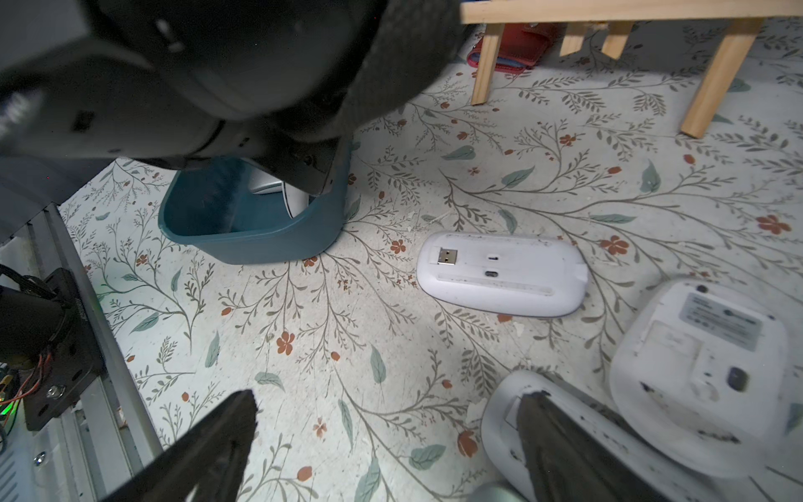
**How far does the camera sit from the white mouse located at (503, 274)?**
18.9 centimetres

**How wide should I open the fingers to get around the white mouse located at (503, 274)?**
5.2 centimetres

